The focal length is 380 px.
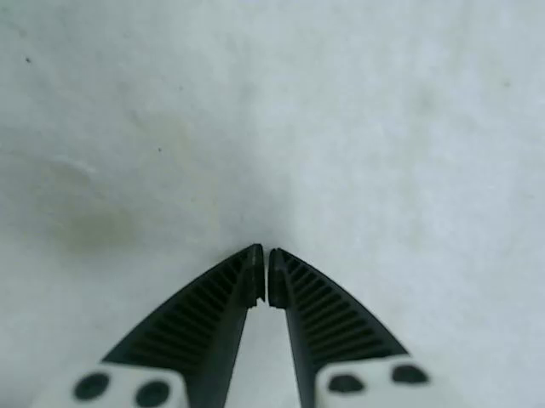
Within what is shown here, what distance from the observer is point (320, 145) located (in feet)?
0.371

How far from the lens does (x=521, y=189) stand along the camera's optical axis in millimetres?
114

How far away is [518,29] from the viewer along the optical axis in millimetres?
98

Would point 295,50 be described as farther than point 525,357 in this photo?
No

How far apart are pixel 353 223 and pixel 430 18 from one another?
0.197 ft

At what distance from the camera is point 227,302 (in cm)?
10.2

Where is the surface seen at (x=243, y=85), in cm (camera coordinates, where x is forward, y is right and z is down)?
(10.7, -1.1, -3.3)

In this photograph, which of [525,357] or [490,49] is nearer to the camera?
[490,49]

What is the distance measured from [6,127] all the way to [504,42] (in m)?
0.139

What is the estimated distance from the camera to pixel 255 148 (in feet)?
0.374

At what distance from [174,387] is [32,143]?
0.278 feet

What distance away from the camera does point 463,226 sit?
11.9cm

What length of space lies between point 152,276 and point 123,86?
62 mm

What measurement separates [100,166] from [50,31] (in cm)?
3.8

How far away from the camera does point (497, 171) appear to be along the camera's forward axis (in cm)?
11.2

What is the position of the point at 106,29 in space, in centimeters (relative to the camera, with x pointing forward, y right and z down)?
(10.2, -4.6, -4.6)

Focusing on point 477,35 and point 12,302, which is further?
point 12,302

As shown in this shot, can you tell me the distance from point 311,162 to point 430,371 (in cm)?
6.3

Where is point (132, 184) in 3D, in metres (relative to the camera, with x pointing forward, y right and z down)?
(0.118, -0.046, -0.006)

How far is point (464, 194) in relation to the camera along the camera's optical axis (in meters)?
0.115

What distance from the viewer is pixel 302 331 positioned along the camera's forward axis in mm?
91
